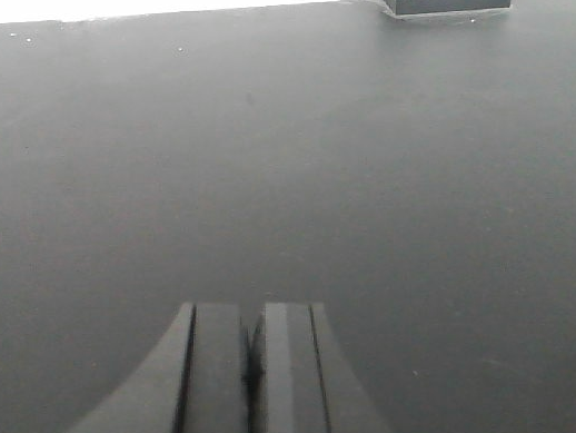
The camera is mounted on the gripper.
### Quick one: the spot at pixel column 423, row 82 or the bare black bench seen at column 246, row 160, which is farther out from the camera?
The spot at pixel column 423, row 82

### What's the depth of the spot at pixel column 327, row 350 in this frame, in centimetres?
9.9 cm

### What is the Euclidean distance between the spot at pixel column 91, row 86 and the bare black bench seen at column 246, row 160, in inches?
9.8 in

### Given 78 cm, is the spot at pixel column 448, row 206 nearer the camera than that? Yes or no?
Yes

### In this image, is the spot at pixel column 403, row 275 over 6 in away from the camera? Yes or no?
Yes

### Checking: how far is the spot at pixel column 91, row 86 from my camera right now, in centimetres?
58.8 cm

